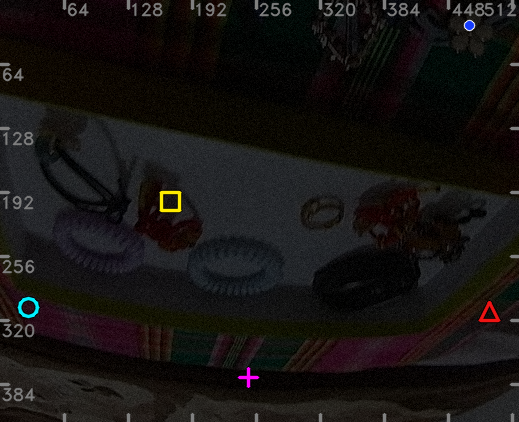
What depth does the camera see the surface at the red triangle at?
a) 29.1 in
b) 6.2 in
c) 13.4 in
c)
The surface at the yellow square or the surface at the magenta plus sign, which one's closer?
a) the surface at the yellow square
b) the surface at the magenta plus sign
a)
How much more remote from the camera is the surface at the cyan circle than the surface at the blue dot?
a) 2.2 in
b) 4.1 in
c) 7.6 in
c)
